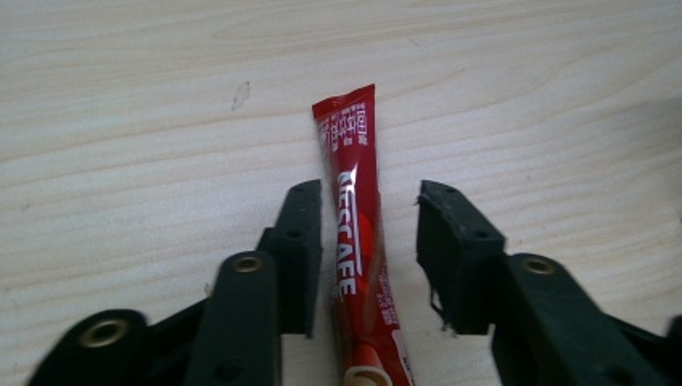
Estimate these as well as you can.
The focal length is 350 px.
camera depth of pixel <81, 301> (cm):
11.0
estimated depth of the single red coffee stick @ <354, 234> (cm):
8.9
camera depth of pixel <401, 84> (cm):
15.4
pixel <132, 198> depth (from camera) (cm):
12.6
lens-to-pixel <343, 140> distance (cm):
10.7
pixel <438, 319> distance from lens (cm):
11.0
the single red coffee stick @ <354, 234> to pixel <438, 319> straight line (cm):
4.6
